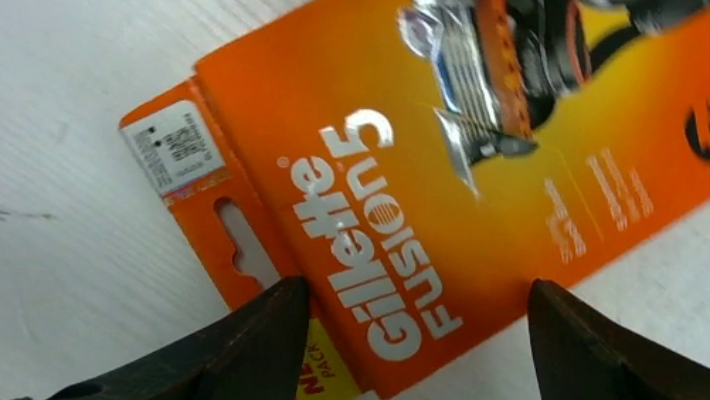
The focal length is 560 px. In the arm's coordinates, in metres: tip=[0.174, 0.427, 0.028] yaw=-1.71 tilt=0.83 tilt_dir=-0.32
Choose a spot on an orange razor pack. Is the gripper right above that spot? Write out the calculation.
Orange razor pack: at (508, 129)
Where the gripper would land: (408, 282)
Gap right in the picture ~ 0.025 m
Gap up in the picture ~ 0.041 m
Picture right, in the arm's axes = (cos(yaw), sin(yaw)) = (cos(-1.71), sin(-1.71)) = (-0.139, -0.990)
Picture up, in the arm's axes = (-sin(yaw), cos(yaw)) = (0.990, -0.139)
Move = gap right * picture right + gap up * picture up = 0.025 * (-0.139, -0.990) + 0.041 * (0.990, -0.139) = (0.037, -0.030) m
Target = tip + move = (0.174, 0.427) + (0.037, -0.030) = (0.211, 0.397) m
Length of the move = sqrt(0.037**2 + (-0.030)**2) = 0.048 m
Lined up (within 0.02 m)? 0.048 >= 0.02, so no
